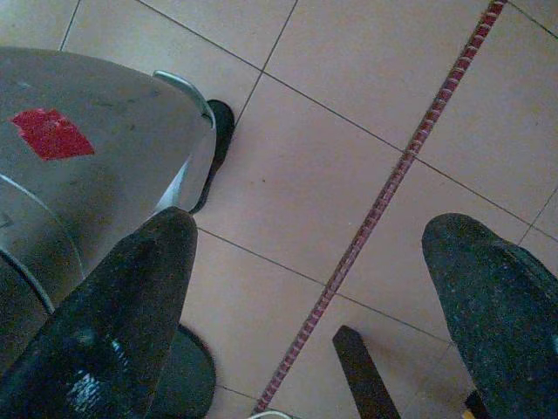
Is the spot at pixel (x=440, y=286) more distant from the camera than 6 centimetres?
Yes
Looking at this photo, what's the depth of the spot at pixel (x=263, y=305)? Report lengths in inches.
The spot at pixel (x=263, y=305) sits about 27.6 inches away.
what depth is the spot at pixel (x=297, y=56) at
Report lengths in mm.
About 583 millimetres from the camera.
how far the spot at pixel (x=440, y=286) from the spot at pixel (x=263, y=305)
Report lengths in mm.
About 638 millimetres apart.
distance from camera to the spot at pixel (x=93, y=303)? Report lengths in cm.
Its depth is about 6.0 centimetres.
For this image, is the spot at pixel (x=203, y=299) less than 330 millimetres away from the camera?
No
